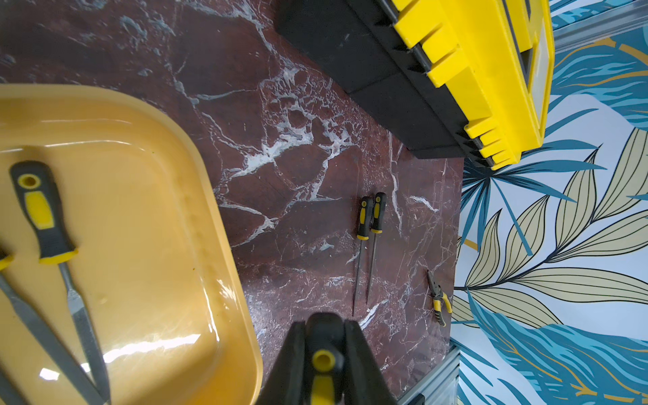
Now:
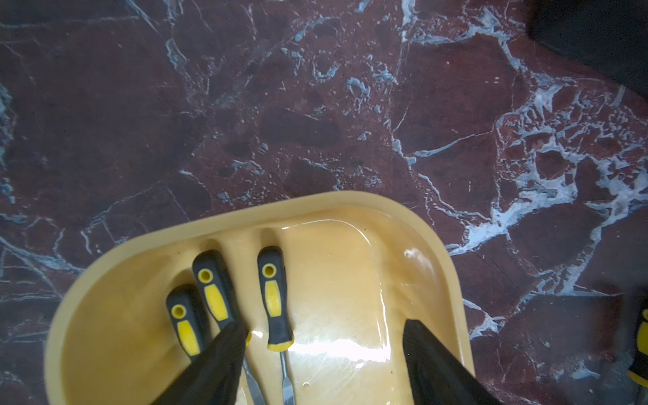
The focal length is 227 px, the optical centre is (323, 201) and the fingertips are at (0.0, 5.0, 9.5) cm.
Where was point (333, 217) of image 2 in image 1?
[115, 138]
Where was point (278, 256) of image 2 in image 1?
[44, 169]
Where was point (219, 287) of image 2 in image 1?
out of view
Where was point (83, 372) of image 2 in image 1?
out of view
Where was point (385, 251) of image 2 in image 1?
[173, 170]
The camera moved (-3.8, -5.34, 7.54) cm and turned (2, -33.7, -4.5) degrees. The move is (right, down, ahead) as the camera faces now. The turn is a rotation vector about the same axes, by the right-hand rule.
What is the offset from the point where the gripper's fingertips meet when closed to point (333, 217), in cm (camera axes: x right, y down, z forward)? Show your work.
Same point in image 1: (115, 138)
Lens distortion: small, but non-square pixels can throw off triangulation
Depth by eye ~ 14.9 cm
Right of the camera = (x - centre x) * depth / focal length = (333 - 323) * 14.9 / 227 = 0.7 cm
Down from the camera = (y - centre y) * depth / focal length = (217 - 201) * 14.9 / 227 = 1.1 cm
From the fingertips = (right, down, depth) - fingertips = (0.7, 1.1, 14.9) - (0.0, 5.0, 9.5) = (0.7, -3.9, 5.4) cm
Between the fingers? no
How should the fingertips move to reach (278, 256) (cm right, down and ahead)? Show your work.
Same point in image 1: (44, 169)
Lens distortion: small
Corrected for the turn = (44, 169) rotated by (-2, 33.7, 4.5) degrees = (255, 176)
Parallax in y = 176 - 256 = -80 px
Pixels from centre = 176 - 201 = -25 px
Depth = (focal length * move down - pixels from centre * move ahead) / parallax = (227 * (-5.34) - (-25) * 7.54) / (-80) = (-1212.18 - (-188.5)) / (-80) = -1023.68 / (-80) = 12.8 cm
Right of the camera ~ -2.5 cm
Down from the camera ~ 2.9 cm
From the fingertips = (right, down, depth) - fingertips = (-2.5, 2.9, 12.8) - (0.0, 5.0, 9.5) = (-2.5, -2.1, 3.3) cm
Between the fingers? no
